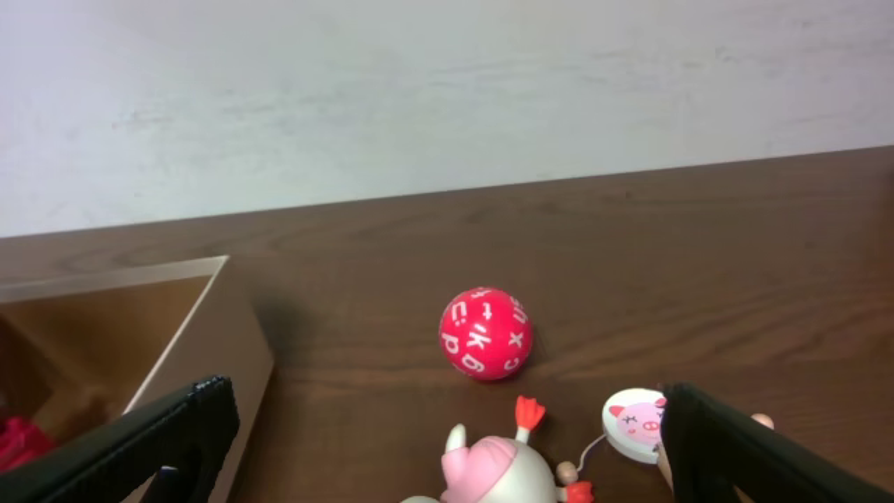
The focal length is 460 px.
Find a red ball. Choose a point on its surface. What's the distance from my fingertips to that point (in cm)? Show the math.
Where the fingertips would meet: pixel (441, 416), depth ~ 9.5 cm
Red ball: pixel (485, 323), depth ~ 28.4 cm
Forward = object depth - fingertip depth = 28.4 - 9.5 = 18.9 cm
Right of the fingertips ~ 2.7 cm
Down from the fingertips ~ 1.1 cm
Straight-line distance = sqrt(forward**2 + right**2 + down**2) = sqrt(18.9**2 + 2.7**2 + 1.1**2) = 19.1 cm
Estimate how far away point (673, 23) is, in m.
0.506
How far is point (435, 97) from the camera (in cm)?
55.3
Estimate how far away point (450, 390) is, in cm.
31.7
